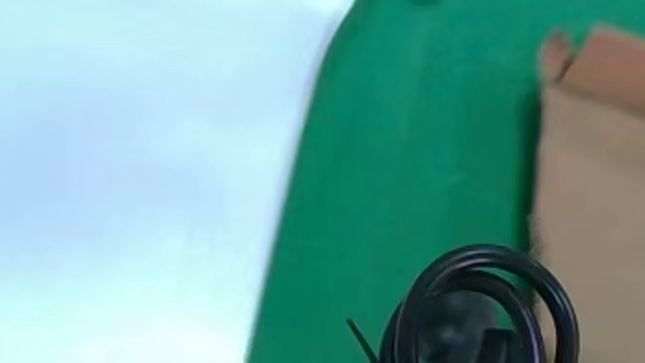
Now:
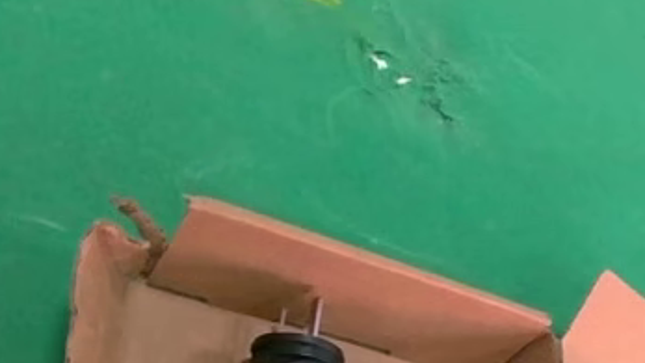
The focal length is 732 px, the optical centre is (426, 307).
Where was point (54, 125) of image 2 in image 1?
[498, 9]
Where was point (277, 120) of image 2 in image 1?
[615, 0]
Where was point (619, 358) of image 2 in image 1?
out of view
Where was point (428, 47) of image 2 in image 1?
out of view
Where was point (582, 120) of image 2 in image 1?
out of view
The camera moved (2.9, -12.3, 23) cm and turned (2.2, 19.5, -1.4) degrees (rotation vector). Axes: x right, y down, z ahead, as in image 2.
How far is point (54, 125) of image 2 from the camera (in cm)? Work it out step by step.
In image 1: (498, 9)
Lens distortion: small
Corrected for the turn = (498, 9) rotated by (-2.2, -19.5, 1.4) degrees = (253, 34)
Parallax in x = 253 - 54 = 199 px
Pixels from centre = 253 - 426 = -173 px
Depth = (focal length * move right - pixels from centre * move ahead) / parallax = (732 * 2.9 - (-173) * 23) / 199 = (2122.8 - (-3979)) / 199 = 6101.8 / 199 = 30.7 cm
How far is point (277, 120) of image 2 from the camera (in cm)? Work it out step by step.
In image 1: (615, 0)
Lens distortion: small
Corrected for the turn = (615, 0) rotated by (-2.2, -19.5, 1.4) degrees = (368, 43)
Parallax in x = 368 - 277 = 91 px
Pixels from centre = 368 - 426 = -58 px
Depth = (focal length * move right - pixels from centre * move ahead) / parallax = (732 * 2.9 - (-58) * 23) / 91 = (2122.8 - (-1334)) / 91 = 3456.8 / 91 = 38.0 cm
